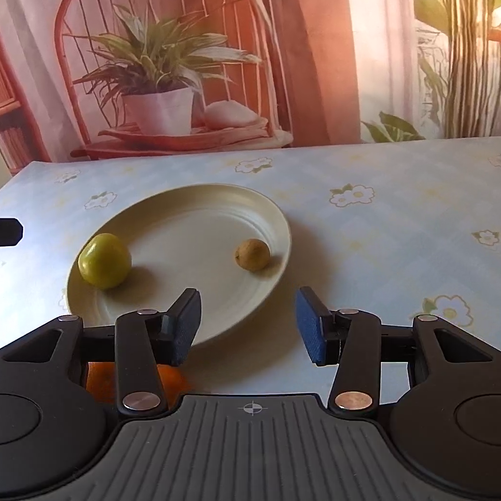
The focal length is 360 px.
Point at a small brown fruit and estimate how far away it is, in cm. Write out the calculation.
Location: (253, 253)
Edges: (234, 255), (270, 255)
Span in the image = 270 − 234 = 36 px
True span ≈ 2.7 cm
Depth = focal length × true span / span in the image = 360 × 2.7 / 36 = 27.0 cm
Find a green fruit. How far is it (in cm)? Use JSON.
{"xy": [105, 257], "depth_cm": 27.4}
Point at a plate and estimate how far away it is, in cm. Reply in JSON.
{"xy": [183, 236], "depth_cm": 33.6}
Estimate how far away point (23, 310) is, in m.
0.297
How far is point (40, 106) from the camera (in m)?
0.635
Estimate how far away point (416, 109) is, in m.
0.494
